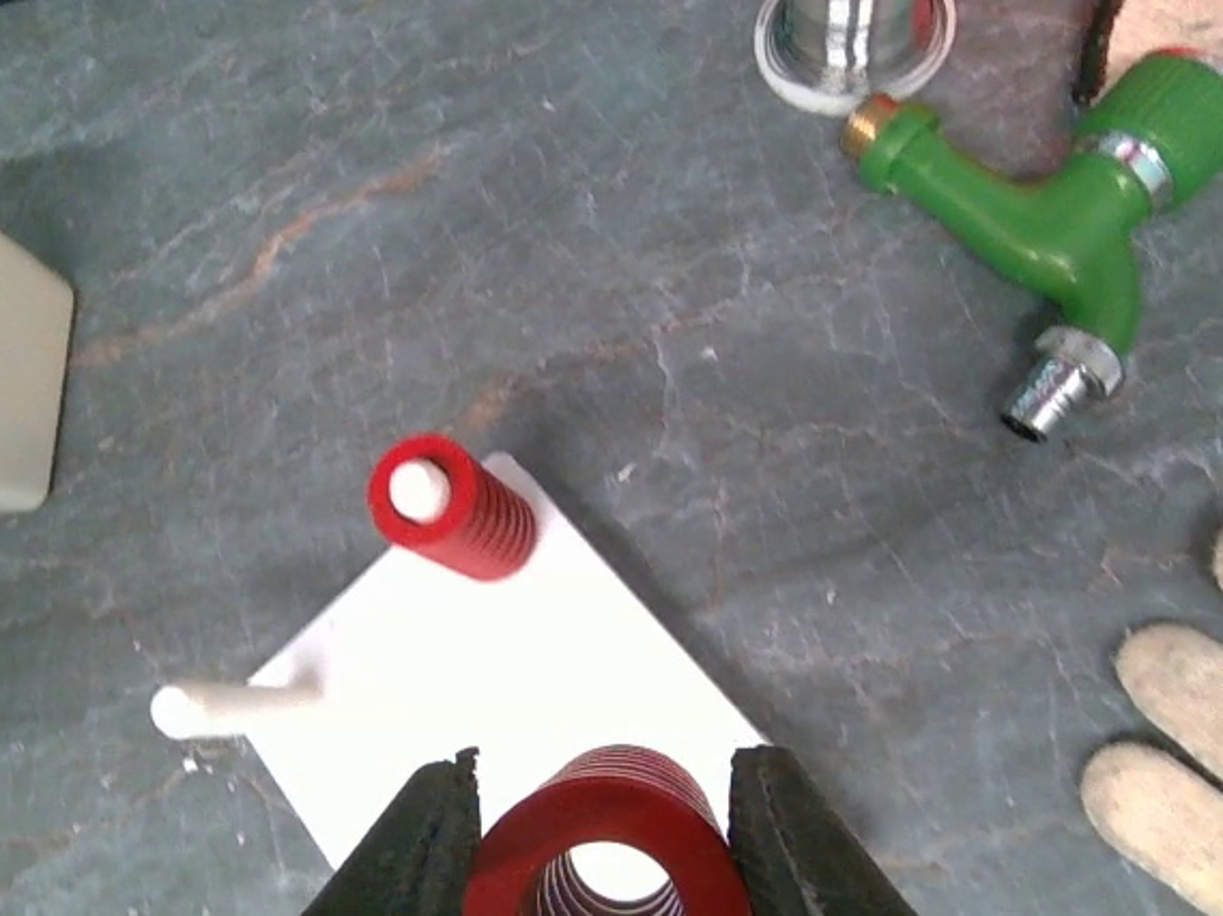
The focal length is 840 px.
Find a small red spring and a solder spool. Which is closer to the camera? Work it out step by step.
Small red spring: pixel (452, 510), depth ≈ 20.4 cm
Solder spool: pixel (854, 39), depth ≈ 25.5 cm
Compare the depths: 20.4 < 25.5
Answer: small red spring
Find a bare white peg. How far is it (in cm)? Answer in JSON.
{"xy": [231, 706], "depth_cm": 22.0}
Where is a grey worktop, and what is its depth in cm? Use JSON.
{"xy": [544, 259], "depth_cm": 28.9}
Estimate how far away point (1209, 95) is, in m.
0.21
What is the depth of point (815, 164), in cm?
27.4
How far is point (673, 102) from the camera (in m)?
0.29
